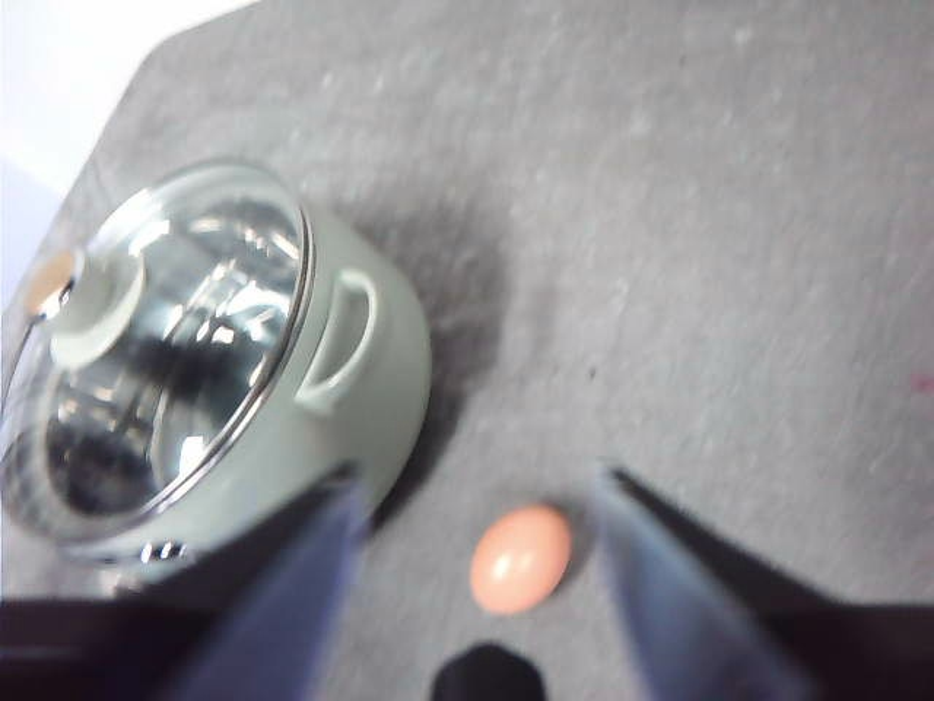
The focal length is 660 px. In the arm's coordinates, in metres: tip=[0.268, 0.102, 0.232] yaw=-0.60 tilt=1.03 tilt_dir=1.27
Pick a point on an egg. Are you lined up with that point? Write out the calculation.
Egg: at (520, 561)
Spot straight below the gripper: (689, 652)
Gap right in the image ≈ -0.068 m
Gap up in the image ≈ 0.041 m
Image right, in the arm's axes = (cos(yaw), sin(yaw)) = (cos(-0.60), sin(-0.60)) = (0.825, -0.565)
Image up, in the arm's axes = (-sin(yaw), cos(yaw)) = (0.565, 0.825)
Move = gap right × image right + gap up × image up = -0.068 × (0.825, -0.565) + 0.041 × (0.565, 0.825) = (-0.033, 0.072) m
Goal = tip + move = (0.268, 0.102) + (-0.033, 0.072) = (0.235, 0.174) m
Distance to move = √((-0.033)² + 0.072²) = 0.079 m
Lined up (within 0.02 m)? 0.079 ≥ 0.02, so no
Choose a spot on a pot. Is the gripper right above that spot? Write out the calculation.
Pot: at (228, 349)
Spot straight below the gripper: (689, 652)
Gap right in the image ≈ -0.271 m
Gap up in the image ≈ 0.205 m
Image right, in the arm's axes = (cos(yaw), sin(yaw)) = (cos(-0.60), sin(-0.60)) = (0.825, -0.565)
Image up, in the arm's axes = (-sin(yaw), cos(yaw)) = (0.565, 0.825)
Move = gap right × image right + gap up × image up = -0.271 × (0.825, -0.565) + 0.205 × (0.565, 0.825) = (-0.108, 0.322) m
Goal = tip + move = (0.268, 0.102) + (-0.108, 0.322) = (0.160, 0.424) m
Distance to move = √((-0.108)² + 0.322²) = 0.340 m
Lined up (within 0.02 m)? 0.340 ≥ 0.02, so no
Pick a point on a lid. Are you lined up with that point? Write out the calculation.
Lid: at (161, 332)
Spot straight below the gripper: (689, 652)
Gap right in the image ≈ -0.295 m
Gap up in the image ≈ 0.203 m
Image right, in the arm's axes = (cos(yaw), sin(yaw)) = (cos(-0.60), sin(-0.60)) = (0.825, -0.565)
Image up, in the arm's axes = (-sin(yaw), cos(yaw)) = (0.565, 0.825)
Move = gap right × image right + gap up × image up = -0.295 × (0.825, -0.565) + 0.203 × (0.565, 0.825) = (-0.129, 0.334) m
Goal = tip + move = (0.268, 0.102) + (-0.129, 0.334) = (0.139, 0.436) m
Distance to move = √((-0.129)² + 0.334²) = 0.358 m
Lined up (within 0.02 m)? 0.358 ≥ 0.02, so no
